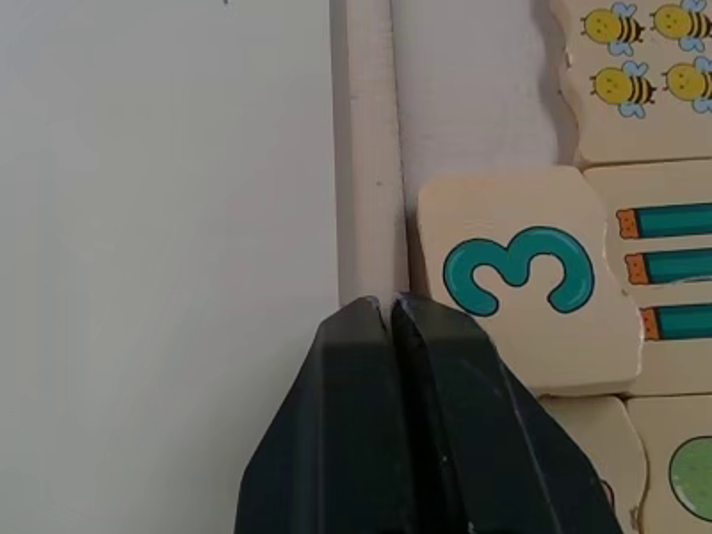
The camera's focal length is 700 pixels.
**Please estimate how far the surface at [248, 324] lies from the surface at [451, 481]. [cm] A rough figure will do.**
I get 5 centimetres.

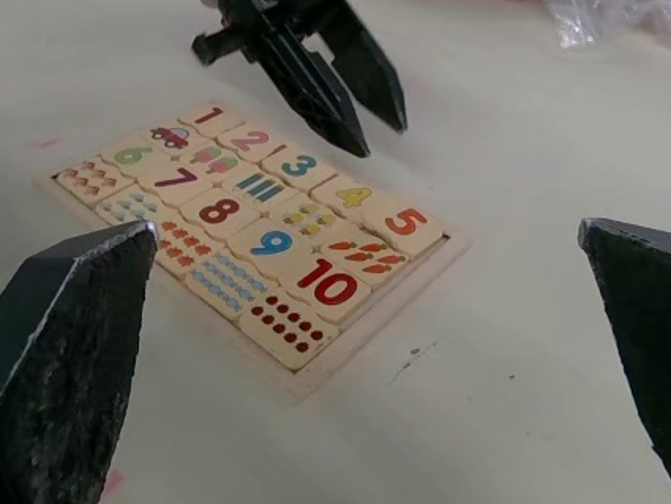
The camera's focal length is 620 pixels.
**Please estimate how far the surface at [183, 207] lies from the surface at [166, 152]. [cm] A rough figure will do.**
I get 5 centimetres.

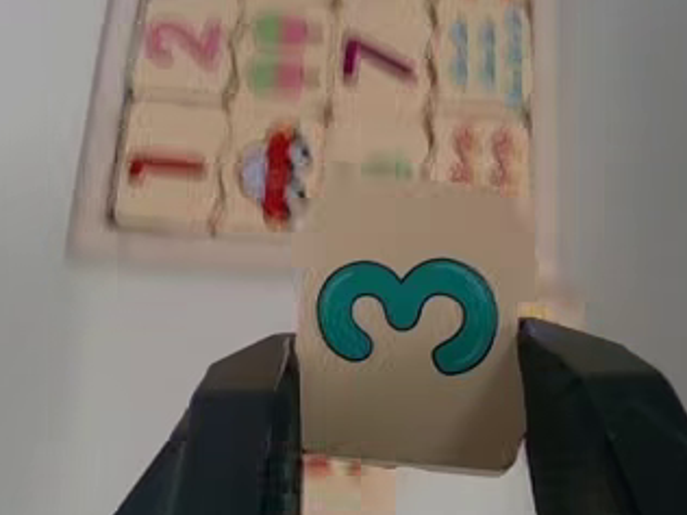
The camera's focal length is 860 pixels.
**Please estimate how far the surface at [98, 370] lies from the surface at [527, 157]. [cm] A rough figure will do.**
I get 13 centimetres.

